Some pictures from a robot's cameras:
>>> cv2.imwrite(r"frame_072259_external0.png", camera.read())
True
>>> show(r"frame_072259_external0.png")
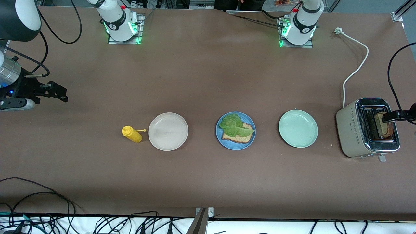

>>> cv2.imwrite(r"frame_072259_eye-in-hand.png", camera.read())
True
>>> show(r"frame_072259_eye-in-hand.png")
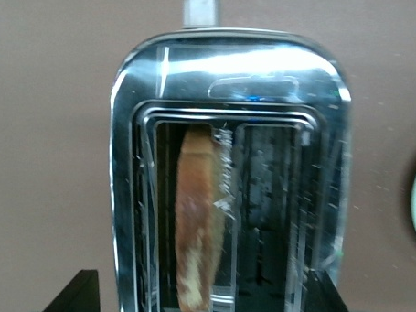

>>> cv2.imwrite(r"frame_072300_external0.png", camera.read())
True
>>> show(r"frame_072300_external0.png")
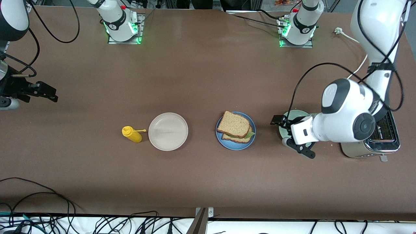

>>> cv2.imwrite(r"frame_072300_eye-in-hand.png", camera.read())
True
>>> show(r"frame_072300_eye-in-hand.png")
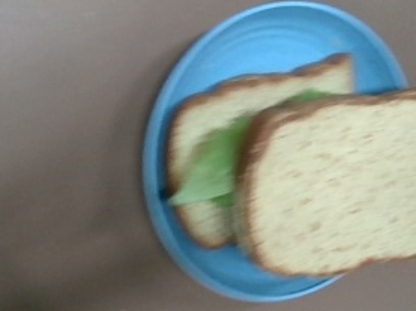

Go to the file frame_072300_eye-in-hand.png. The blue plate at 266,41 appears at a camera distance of 39 centimeters.
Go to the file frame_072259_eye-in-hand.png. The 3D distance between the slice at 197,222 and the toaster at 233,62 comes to 9 centimeters.
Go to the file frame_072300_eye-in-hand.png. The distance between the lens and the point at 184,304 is 41 centimeters.
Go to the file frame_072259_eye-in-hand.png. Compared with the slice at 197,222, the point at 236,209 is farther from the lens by 5 centimeters.
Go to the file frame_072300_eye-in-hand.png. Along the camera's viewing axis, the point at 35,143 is 35 centimeters out.
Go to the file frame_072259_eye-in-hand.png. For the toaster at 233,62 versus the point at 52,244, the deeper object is the point at 52,244.
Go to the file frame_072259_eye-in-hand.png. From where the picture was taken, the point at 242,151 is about 22 centimeters away.
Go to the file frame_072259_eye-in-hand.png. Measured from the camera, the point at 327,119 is 20 centimeters away.
